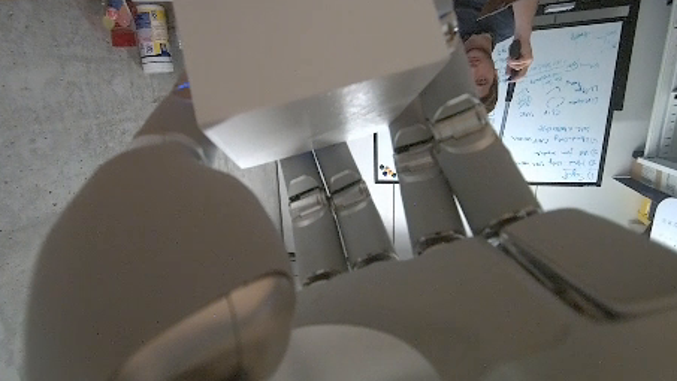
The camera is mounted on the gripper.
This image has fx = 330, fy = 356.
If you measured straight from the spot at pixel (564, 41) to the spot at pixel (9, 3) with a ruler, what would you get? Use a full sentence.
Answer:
The 3D distance between the spot at pixel (564, 41) and the spot at pixel (9, 3) comes to 2.26 meters.
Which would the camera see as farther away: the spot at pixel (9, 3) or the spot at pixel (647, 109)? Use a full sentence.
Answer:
Of the spot at pixel (9, 3) and the spot at pixel (647, 109), the one sitting further away is the spot at pixel (647, 109).
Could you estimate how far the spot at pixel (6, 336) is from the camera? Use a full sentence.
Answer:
Judging by eye, the spot at pixel (6, 336) is 0.71 meters from the camera.
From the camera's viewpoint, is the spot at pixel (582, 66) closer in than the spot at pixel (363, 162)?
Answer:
Yes.
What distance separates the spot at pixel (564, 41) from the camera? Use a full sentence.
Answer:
The spot at pixel (564, 41) lies at roughly 1.83 meters from the camera.
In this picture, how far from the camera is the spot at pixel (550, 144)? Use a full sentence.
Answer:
In camera coordinates, the spot at pixel (550, 144) has a depth of 1.98 meters.
